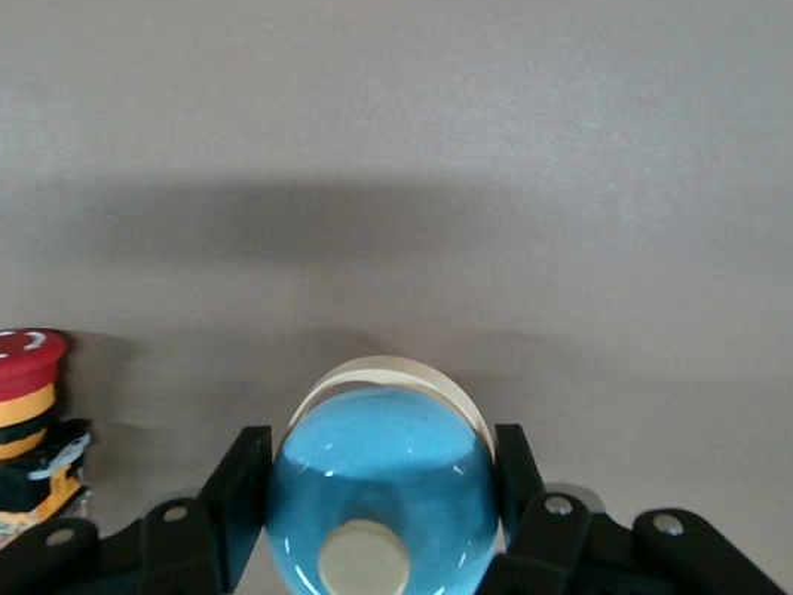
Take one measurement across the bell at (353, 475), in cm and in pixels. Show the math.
Actual size ≈ 5.3 cm
Opposite edges: (272, 475), (493, 475)
Size in pixels = 493 − 272 = 221 px
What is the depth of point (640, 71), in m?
0.199
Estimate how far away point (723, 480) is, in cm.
21.5
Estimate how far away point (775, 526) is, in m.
0.216
